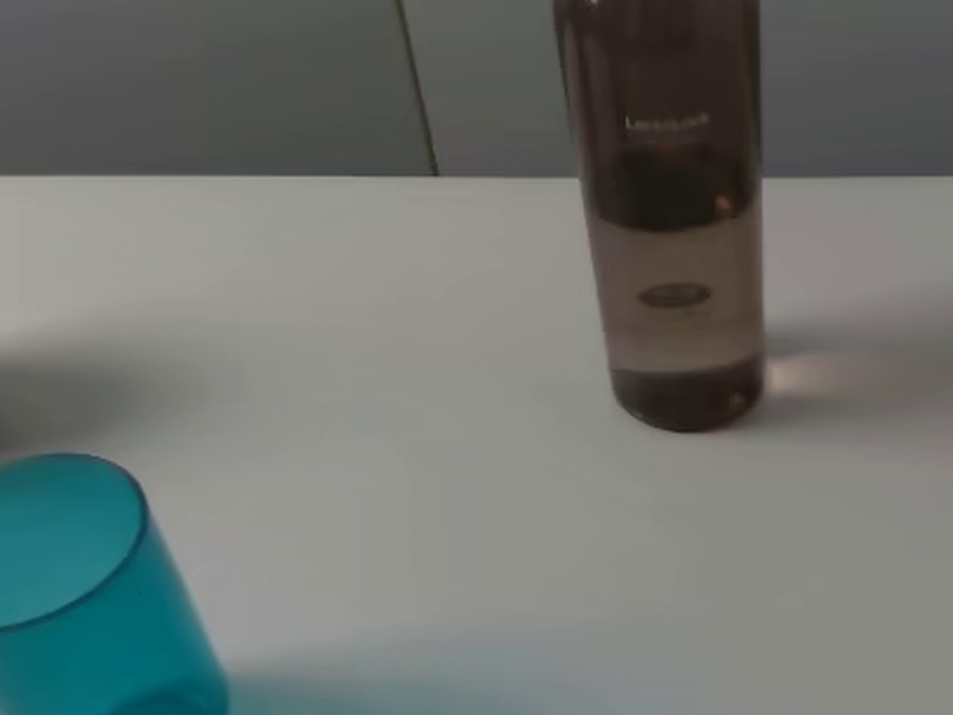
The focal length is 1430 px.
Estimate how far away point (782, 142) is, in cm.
84.2
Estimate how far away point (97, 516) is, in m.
0.40
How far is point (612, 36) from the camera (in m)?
0.44
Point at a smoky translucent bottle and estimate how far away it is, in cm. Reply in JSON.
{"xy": [660, 217], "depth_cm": 49.3}
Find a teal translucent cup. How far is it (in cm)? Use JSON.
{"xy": [64, 624], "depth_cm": 38.2}
